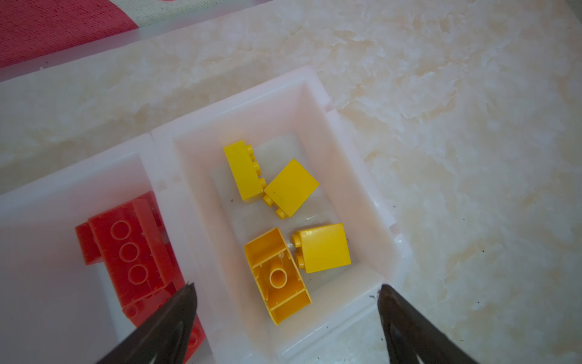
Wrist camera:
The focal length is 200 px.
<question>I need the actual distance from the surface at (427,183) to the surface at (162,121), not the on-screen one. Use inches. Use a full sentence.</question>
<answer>The actual distance between the surface at (427,183) and the surface at (162,121) is close to 12 in.</answer>
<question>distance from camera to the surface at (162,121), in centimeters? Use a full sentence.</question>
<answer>Relative to the camera, the surface at (162,121) sits at a depth of 22 cm.</answer>
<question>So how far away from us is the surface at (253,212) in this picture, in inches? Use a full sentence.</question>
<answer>The z-distance from the camera to the surface at (253,212) is 8 in.</answer>
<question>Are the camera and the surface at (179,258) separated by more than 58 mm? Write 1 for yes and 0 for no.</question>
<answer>1</answer>
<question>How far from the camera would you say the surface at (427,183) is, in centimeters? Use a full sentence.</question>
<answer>The camera sees the surface at (427,183) at a depth of 22 cm.</answer>
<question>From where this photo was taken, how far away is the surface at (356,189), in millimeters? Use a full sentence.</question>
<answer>The distance between the lens and the surface at (356,189) is 140 mm.</answer>
